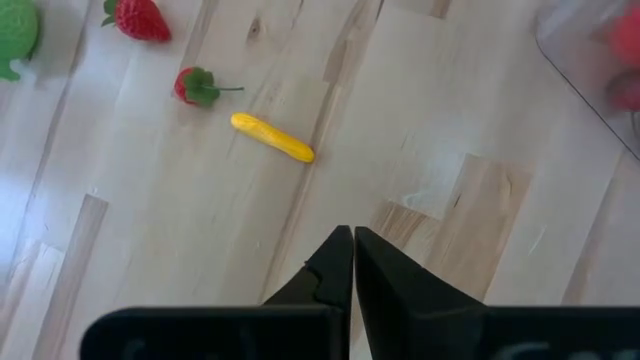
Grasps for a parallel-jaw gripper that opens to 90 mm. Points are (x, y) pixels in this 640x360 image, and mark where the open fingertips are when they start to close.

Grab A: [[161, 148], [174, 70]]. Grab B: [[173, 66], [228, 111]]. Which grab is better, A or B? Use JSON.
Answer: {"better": "B", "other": "misses"}

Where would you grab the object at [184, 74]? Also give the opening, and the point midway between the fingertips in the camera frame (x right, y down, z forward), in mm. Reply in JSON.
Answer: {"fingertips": [[184, 117], [214, 58]], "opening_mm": 49, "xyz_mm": [-92, -71, 240]}

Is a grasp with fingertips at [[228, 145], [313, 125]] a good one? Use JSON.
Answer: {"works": false, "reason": "slips"}

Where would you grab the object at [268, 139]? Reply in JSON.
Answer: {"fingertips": [[263, 92], [276, 180]]}

